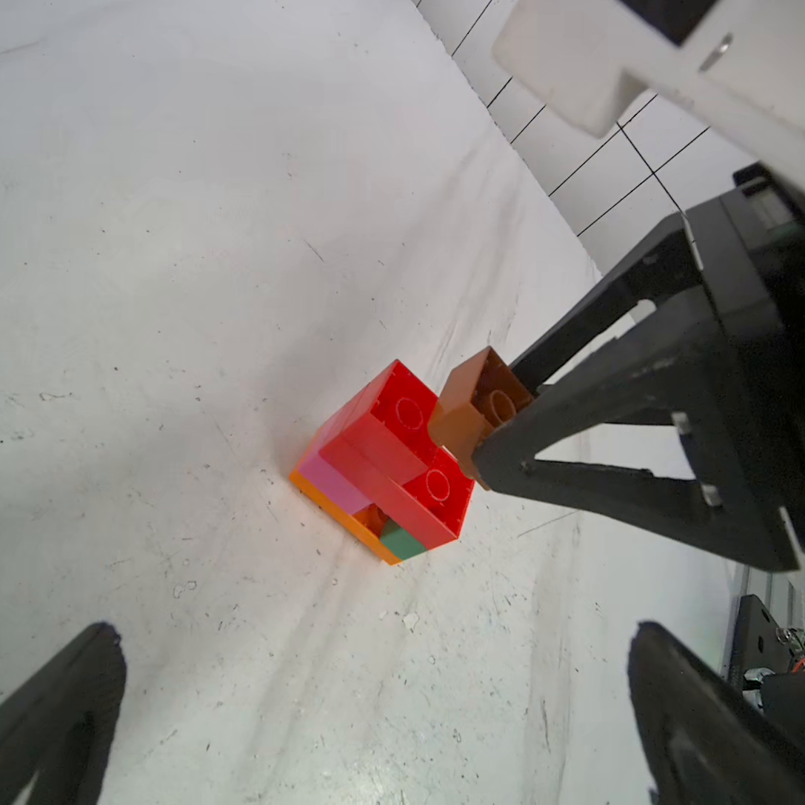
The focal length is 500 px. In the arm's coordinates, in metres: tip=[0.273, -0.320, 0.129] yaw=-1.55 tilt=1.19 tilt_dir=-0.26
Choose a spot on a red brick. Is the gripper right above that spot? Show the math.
Red brick: at (394, 447)
Going straight down, the gripper lands at: (187, 693)
Offset right in the image ≈ 0.041 m
Offset up in the image ≈ 0.071 m
Image right, in the arm's axes = (cos(yaw), sin(yaw)) = (cos(-1.55), sin(-1.55)) = (0.021, -1.000)
Image up, in the arm's axes = (-sin(yaw), cos(yaw)) = (1.000, 0.021)
Move = offset right * image right + offset up * image up = 0.041 * (0.021, -1.000) + 0.071 * (1.000, 0.021) = (0.072, -0.040) m
Target = tip + move = (0.273, -0.320) + (0.072, -0.040) = (0.345, -0.360) m
Length of the move = sqrt(0.072^2 + (-0.040)^2) = 0.082 m
Lined up (within 0.02 m)? 0.082 >= 0.02, so no
